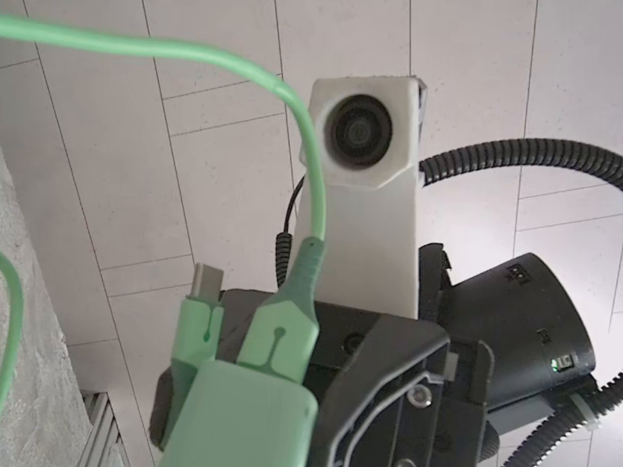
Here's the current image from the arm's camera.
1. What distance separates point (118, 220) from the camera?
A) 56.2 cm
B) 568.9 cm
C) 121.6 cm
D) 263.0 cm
A)
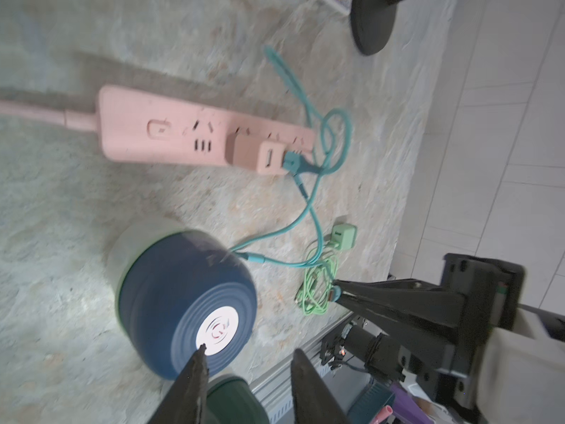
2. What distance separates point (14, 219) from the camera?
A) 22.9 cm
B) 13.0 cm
B)
